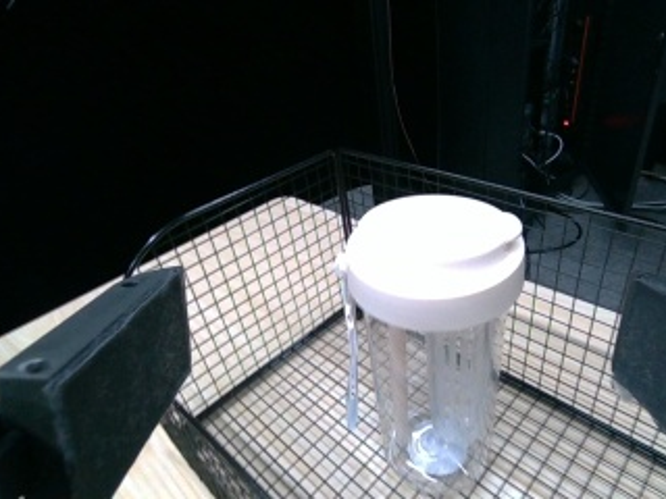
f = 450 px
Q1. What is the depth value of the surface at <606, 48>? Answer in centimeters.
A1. 151.9 centimeters.

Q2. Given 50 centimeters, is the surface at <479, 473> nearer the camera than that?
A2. Yes.

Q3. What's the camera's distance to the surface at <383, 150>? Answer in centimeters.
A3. 157.0 centimeters.

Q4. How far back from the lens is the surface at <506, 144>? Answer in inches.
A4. 60.7 inches.

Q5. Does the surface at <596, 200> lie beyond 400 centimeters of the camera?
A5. No.

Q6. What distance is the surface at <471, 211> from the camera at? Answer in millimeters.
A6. 217 millimeters.

